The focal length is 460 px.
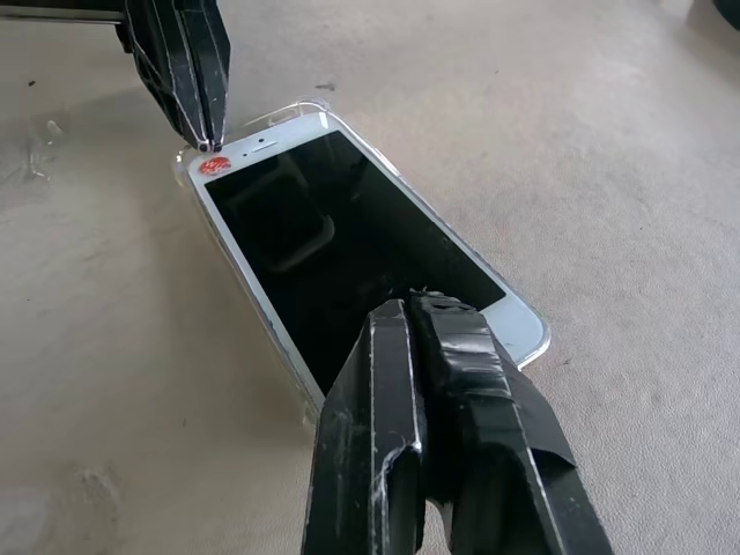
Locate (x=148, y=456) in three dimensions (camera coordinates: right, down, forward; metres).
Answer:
(-0.055, 0.046, 0.115)

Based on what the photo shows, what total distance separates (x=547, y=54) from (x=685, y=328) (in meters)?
0.14

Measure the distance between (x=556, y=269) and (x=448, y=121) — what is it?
80 millimetres

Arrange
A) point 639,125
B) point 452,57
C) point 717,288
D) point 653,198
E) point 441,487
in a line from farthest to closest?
point 452,57, point 639,125, point 653,198, point 717,288, point 441,487

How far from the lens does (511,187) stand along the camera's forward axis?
0.16 m

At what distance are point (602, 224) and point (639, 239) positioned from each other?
1.2 centimetres

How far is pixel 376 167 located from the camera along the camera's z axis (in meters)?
0.15

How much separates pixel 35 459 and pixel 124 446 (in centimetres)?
2.4

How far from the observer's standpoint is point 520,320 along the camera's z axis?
0.388 feet

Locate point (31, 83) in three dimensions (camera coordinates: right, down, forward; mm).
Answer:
(-160, -93, 217)

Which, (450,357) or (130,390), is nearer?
(450,357)

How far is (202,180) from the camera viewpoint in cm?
15.8

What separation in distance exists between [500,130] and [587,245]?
6.2 cm

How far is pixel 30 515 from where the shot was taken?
110 mm

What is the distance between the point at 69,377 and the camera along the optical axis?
12.9cm

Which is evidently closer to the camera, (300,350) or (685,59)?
(300,350)

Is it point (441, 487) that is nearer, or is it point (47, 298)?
point (441, 487)

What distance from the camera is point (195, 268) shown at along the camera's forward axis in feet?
0.48

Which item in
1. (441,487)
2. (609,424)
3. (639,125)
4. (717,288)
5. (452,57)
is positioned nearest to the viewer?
(441,487)

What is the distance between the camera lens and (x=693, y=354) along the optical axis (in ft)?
0.40

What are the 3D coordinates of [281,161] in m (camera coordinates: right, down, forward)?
(-0.029, -0.041, 0.162)

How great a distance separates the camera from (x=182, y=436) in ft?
0.38
